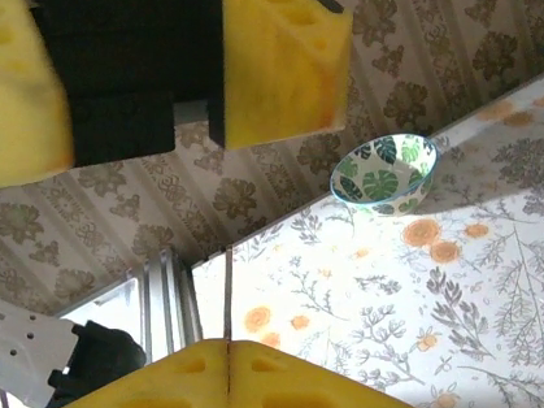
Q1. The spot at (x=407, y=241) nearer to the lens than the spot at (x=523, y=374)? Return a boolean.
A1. false

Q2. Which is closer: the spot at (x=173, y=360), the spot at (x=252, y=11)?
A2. The spot at (x=173, y=360), by the look of it.

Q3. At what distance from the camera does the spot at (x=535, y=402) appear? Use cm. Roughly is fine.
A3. Its depth is about 39 centimetres.

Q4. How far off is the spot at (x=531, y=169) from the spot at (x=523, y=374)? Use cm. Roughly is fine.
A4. 24 centimetres

